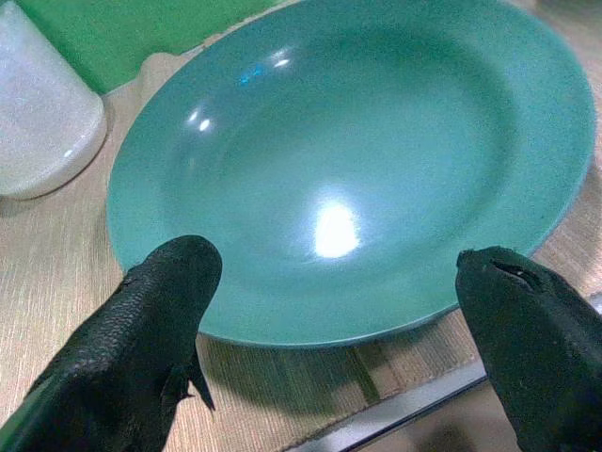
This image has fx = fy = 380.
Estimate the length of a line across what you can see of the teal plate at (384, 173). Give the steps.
Real span ~ 20.8 cm
Edge pixels: (112, 173), (584, 173)
Span in pixels = 584 - 112 = 472 px
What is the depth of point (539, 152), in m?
0.14
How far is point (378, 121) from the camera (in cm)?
19.7
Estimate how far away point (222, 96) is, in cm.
23.4
